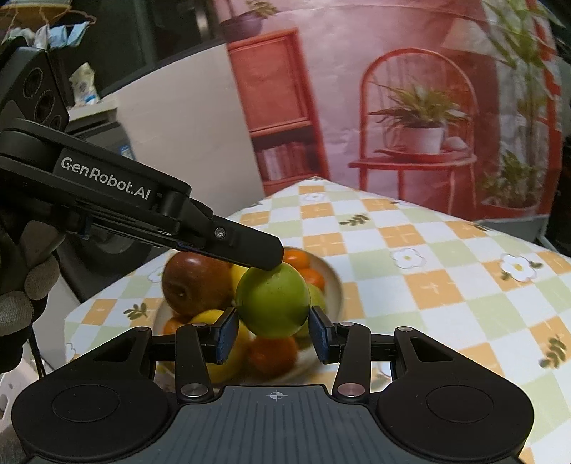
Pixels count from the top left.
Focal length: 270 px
Question: In which direction, right or left, would the red apple at column 197, row 282 travel across the frame if it were brought toward the middle?
A. right
B. left
Answer: A

Question: If this photo were converted to a disparity image with closer points shown lighter, which would be lighter, the green apple at column 272, row 300 or the red apple at column 197, row 282?
A. the green apple
B. the red apple
Answer: A

Question: First claim: the green apple at column 272, row 300 is nearer the camera than the red apple at column 197, row 282. Second claim: the red apple at column 197, row 282 is nearer the camera than the green apple at column 272, row 300. Which is false, the second claim or the first claim?
A. the second claim
B. the first claim
Answer: A

